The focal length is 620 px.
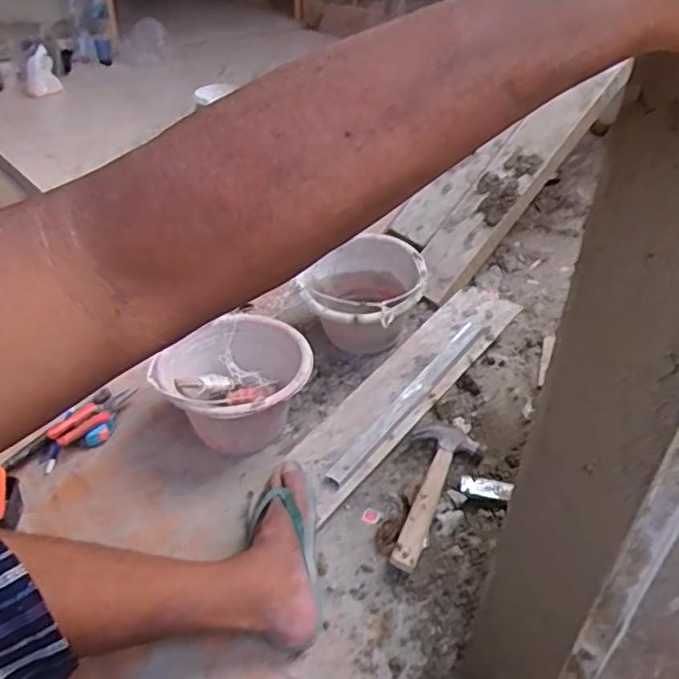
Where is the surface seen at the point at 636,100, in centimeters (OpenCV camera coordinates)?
(18.1, -14.5, 37.7)

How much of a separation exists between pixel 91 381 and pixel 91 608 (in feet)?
1.67

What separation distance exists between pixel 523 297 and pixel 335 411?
545 millimetres

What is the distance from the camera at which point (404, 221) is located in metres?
1.42

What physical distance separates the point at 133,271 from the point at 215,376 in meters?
0.86

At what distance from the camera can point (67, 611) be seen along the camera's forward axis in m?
0.68

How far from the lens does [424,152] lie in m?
0.26

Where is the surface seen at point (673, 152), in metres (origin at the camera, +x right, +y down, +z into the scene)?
(0.198, -0.111, 0.366)

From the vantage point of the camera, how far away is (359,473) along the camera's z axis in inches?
39.90

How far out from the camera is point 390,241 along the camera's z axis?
1270 mm

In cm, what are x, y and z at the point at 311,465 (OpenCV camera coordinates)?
(-4.6, 21.1, 103.5)

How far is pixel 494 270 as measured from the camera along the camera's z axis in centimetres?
143.5

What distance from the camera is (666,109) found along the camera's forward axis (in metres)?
0.36

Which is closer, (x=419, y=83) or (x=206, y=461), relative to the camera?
(x=419, y=83)

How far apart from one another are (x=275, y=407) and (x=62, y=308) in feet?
2.48

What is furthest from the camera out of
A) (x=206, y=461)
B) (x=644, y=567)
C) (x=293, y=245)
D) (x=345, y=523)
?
(x=206, y=461)

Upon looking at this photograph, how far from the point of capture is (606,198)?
1.345 feet

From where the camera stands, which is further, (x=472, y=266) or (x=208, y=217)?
(x=472, y=266)

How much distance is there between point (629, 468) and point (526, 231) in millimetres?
1235

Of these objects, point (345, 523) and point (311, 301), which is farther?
point (311, 301)

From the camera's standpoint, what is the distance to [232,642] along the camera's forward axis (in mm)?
832

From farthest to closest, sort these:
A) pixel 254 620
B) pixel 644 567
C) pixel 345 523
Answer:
pixel 345 523 → pixel 254 620 → pixel 644 567

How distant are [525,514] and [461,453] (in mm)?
427
